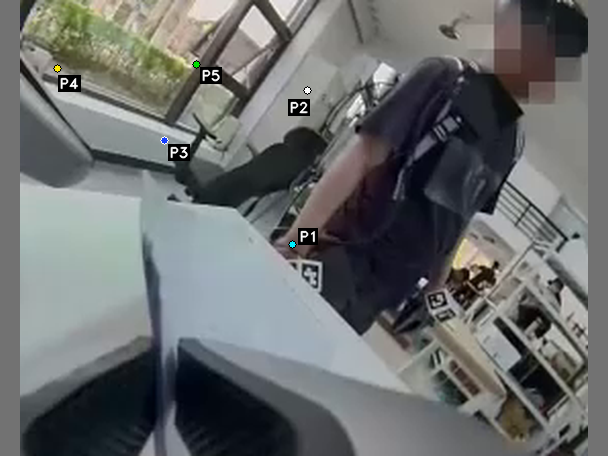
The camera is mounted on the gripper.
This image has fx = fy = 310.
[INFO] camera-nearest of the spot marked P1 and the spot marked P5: The spot marked P1.
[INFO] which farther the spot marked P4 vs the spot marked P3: The spot marked P3.
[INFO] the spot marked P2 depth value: 3.20 m.
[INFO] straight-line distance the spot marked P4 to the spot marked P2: 2.46 m.
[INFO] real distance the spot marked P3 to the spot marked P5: 0.78 m.
